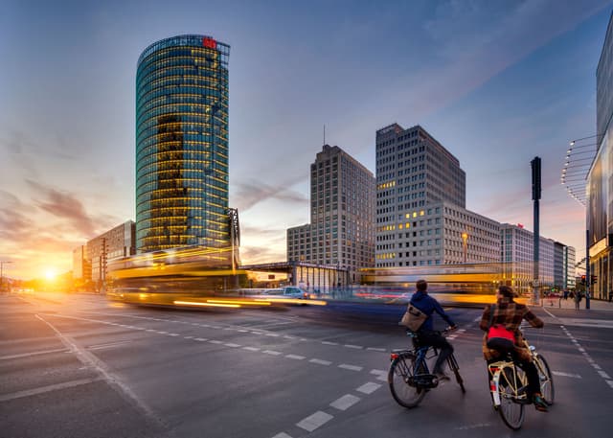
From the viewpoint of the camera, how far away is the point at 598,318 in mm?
20125

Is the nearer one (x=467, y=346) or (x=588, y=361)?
(x=588, y=361)

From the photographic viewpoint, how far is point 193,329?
46.9 feet

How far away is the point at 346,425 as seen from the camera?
4.66 m

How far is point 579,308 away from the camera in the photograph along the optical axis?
30.5 metres

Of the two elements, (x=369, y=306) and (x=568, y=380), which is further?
(x=369, y=306)

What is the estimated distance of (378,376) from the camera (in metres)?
6.93

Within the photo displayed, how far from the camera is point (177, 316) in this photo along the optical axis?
19516 millimetres

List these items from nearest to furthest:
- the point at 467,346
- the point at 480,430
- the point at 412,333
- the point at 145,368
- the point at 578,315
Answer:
the point at 480,430
the point at 412,333
the point at 145,368
the point at 467,346
the point at 578,315

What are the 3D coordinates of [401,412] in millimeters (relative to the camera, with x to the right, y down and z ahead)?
(1468, 2980, 5125)

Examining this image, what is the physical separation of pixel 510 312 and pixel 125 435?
554cm

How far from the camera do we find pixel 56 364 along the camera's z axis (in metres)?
8.14

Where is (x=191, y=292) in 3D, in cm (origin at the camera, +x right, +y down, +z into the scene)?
(-775, 495, 2234)

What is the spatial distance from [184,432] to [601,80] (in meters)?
70.4

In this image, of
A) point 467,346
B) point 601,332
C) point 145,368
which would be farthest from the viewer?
point 601,332

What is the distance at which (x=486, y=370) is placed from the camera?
7406 mm

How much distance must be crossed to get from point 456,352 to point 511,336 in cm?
523

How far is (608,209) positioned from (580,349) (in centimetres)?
4007

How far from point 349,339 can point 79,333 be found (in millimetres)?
10753

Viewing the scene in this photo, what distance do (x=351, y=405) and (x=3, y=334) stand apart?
15.3 metres

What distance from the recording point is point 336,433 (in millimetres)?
4410

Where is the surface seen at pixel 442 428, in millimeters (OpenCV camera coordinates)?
(1853, 2869, 4551)

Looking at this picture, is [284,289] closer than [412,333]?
No
